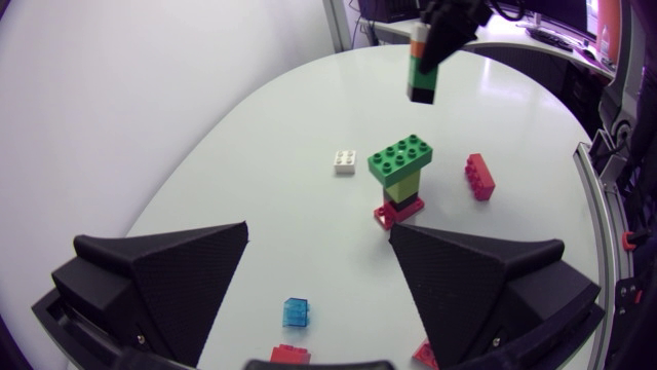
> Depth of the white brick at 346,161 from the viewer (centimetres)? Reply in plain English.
The distance between the lens and the white brick at 346,161 is 35.2 cm.
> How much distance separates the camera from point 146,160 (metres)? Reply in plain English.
The distance from the camera to point 146,160 is 0.447 m.
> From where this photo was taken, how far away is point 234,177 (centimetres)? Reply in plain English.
From where the picture was taken, point 234,177 is about 42.4 cm away.
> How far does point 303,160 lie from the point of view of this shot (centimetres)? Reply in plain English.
In camera coordinates, point 303,160 has a depth of 40.9 cm.
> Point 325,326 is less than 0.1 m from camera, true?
No.
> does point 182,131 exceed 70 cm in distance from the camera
No.
